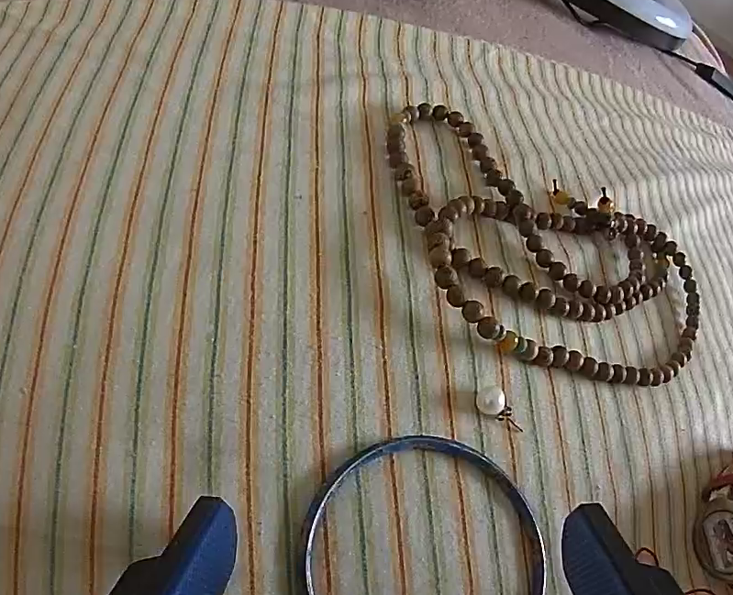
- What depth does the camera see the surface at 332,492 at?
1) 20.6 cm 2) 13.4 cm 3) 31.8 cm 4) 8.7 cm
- 2)
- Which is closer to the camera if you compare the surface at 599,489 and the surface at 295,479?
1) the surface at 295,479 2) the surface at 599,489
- 1)
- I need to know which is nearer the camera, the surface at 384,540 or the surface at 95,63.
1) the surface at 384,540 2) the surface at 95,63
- 1)
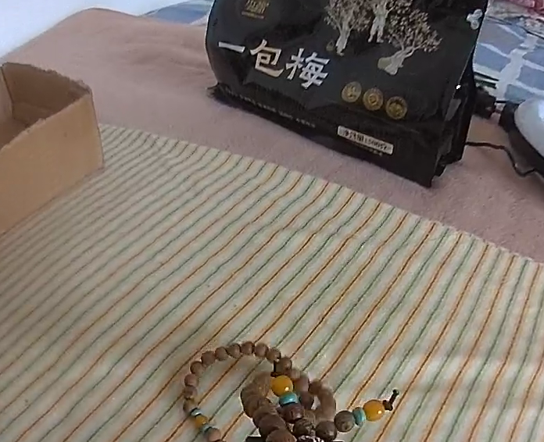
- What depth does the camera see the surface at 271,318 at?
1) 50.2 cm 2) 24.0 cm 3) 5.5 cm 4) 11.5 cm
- 2)
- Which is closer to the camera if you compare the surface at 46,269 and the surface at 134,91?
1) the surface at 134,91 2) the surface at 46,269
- 2)
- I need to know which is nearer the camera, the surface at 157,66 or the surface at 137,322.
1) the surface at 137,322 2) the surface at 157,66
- 1)
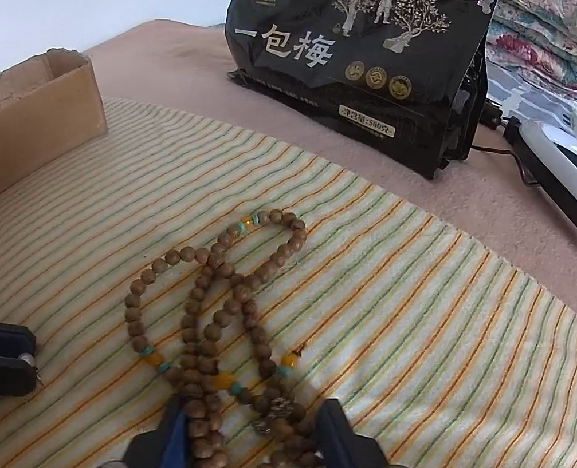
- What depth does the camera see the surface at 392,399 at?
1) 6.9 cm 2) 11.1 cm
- 2)
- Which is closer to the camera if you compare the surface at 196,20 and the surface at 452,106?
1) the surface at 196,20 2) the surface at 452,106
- 2)
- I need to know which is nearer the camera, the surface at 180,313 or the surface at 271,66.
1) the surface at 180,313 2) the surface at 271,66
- 1)
